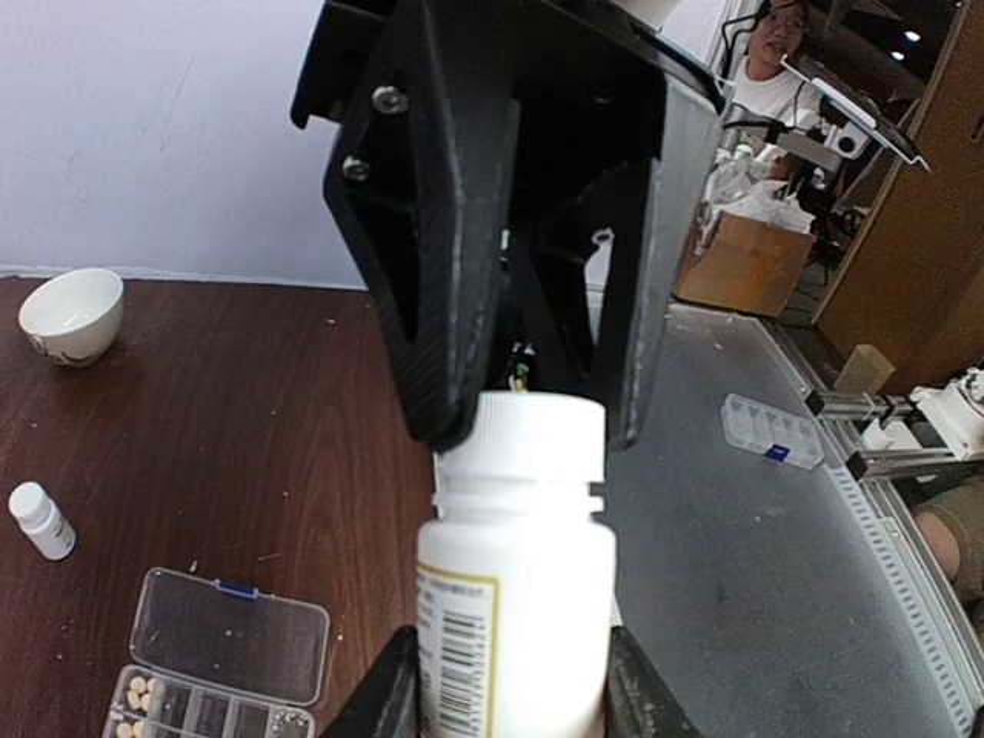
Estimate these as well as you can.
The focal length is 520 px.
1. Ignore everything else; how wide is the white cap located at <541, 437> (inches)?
About 0.5 inches, judging by the image.
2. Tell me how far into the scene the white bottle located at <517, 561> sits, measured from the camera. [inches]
2.7 inches or so.
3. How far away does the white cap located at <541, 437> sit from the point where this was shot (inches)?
I'd estimate 2.9 inches.
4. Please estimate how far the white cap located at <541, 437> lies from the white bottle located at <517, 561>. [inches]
approx 0.7 inches
